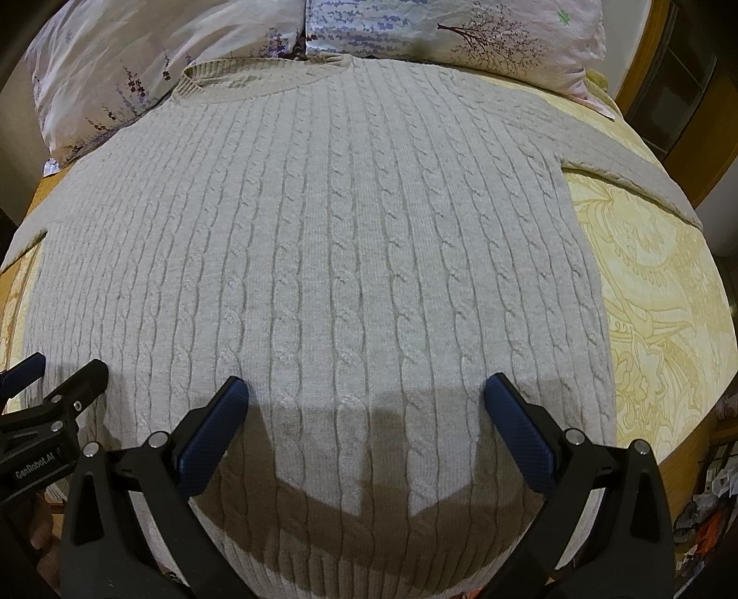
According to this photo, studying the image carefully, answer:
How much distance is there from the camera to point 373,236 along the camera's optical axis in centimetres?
13.0

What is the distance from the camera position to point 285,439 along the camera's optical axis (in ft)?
0.315

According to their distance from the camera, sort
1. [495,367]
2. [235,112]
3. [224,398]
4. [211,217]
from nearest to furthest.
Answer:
[224,398]
[495,367]
[211,217]
[235,112]

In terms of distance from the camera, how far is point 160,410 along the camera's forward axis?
94mm

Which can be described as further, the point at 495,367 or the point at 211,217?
the point at 211,217

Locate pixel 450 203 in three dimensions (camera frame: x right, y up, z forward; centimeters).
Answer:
(4.4, 5.2, 13.9)

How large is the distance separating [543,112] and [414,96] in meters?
0.150

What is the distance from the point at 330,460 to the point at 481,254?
0.112 metres

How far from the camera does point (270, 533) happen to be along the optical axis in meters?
0.080

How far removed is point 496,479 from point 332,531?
0.068 meters

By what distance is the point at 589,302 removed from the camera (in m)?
0.117

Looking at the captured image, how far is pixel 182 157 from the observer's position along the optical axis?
6.13 inches

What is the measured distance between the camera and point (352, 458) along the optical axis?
0.094 metres

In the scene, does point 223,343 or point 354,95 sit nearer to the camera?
point 223,343

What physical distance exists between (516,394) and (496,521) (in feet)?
0.193

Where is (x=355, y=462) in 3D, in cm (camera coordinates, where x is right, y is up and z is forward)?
(-0.5, -6.0, 9.4)

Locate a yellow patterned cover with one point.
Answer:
(654, 295)

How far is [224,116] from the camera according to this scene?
17.6cm
